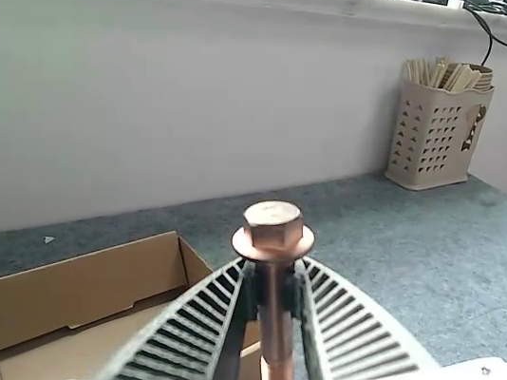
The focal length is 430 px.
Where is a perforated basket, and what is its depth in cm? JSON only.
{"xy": [439, 123], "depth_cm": 63.6}
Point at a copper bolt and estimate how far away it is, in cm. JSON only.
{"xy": [274, 237], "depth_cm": 11.6}
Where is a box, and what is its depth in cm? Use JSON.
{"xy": [59, 317], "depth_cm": 32.5}
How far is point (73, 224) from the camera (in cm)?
47.6
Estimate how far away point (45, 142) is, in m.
0.437
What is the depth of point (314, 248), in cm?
49.0
